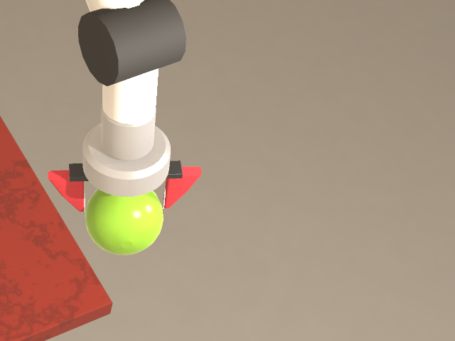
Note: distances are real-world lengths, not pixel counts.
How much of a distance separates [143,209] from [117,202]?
24 millimetres

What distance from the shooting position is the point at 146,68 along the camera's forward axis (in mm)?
697

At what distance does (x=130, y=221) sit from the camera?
0.815 m

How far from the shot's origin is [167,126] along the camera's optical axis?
7.992 feet

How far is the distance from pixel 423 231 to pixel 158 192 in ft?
2.308

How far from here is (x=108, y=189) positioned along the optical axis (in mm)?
776

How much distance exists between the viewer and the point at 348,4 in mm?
2958

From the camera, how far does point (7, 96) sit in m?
2.382

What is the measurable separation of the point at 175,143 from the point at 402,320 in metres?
0.737

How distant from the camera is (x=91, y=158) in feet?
2.535

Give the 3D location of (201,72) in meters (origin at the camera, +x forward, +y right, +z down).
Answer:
(2.599, -0.074, -0.279)

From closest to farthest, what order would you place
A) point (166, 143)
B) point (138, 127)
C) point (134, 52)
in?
point (134, 52) < point (138, 127) < point (166, 143)

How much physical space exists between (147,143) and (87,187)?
59.22 inches

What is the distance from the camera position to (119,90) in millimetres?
716

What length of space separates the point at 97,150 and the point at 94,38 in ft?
0.407

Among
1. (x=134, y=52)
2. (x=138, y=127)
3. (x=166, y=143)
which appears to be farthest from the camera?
(x=166, y=143)

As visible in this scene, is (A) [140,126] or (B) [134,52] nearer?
(B) [134,52]

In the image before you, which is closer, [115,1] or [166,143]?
[115,1]

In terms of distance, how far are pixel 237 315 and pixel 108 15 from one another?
1.497 metres

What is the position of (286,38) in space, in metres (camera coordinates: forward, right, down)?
(2.778, 0.179, -0.402)

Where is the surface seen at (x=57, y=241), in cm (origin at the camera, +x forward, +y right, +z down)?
(119.7, -22.3, 9.4)

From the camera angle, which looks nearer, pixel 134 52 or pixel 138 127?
pixel 134 52

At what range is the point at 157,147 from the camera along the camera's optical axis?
789 millimetres
